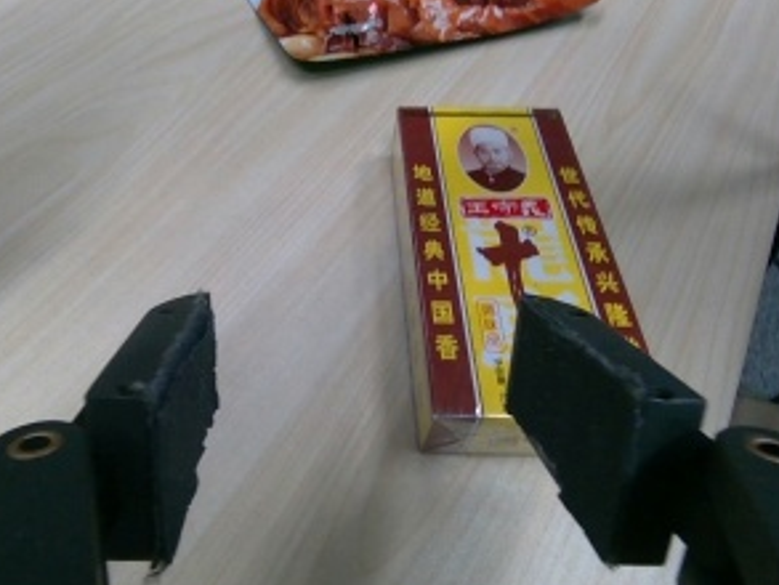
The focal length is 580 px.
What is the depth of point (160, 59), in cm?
26.0
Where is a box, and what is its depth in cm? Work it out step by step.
Location: (498, 227)
Opposite edges: (406, 286), (615, 266)
Span in the image = sqrt((615 - 406)^2 + (286 - 266)^2) = 210 px
Actual span: about 6.0 cm
Distance = focal length * actual span / span in the image = 580 * 6.0 / 210 = 16.6 cm
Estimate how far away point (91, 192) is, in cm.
21.2
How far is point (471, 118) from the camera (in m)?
0.20
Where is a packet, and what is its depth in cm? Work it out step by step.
Location: (336, 19)
Opposite edges: (264, 21), (554, 21)
Span in the image = 554 - 264 = 290 px
Actual span: about 14.2 cm
Distance = focal length * actual span / span in the image = 580 * 14.2 / 290 = 28.4 cm
